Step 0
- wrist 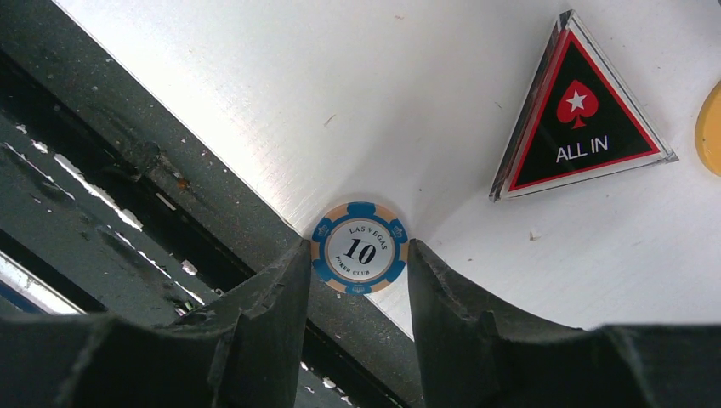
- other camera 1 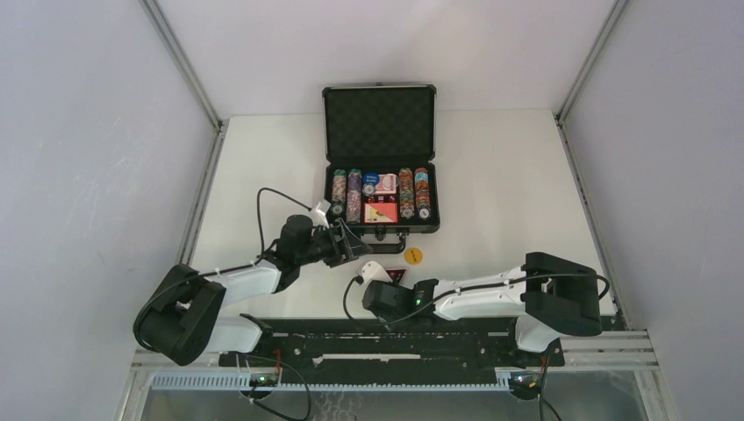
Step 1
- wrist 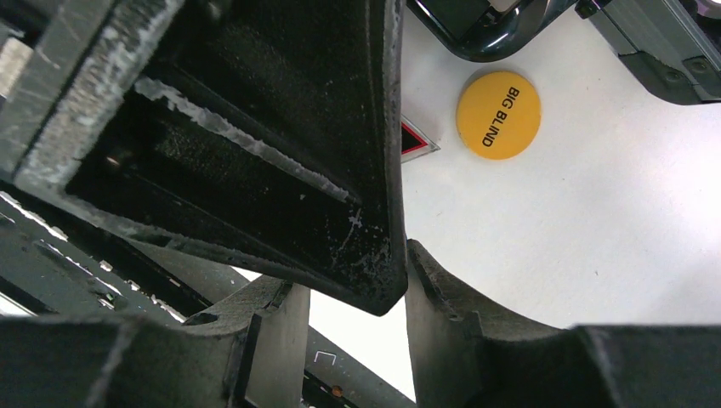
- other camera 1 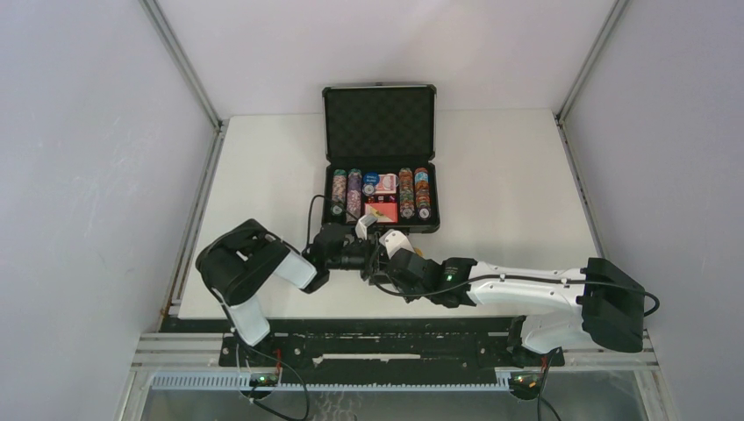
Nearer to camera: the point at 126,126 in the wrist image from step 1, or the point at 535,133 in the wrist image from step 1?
the point at 126,126 in the wrist image from step 1
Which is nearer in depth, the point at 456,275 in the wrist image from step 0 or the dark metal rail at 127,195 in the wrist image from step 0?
the point at 456,275 in the wrist image from step 0
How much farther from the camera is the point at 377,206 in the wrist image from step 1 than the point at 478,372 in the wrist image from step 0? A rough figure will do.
26 mm
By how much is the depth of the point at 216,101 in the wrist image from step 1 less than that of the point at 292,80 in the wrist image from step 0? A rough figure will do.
69 mm
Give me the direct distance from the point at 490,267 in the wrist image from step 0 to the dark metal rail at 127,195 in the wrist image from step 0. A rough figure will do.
151 mm
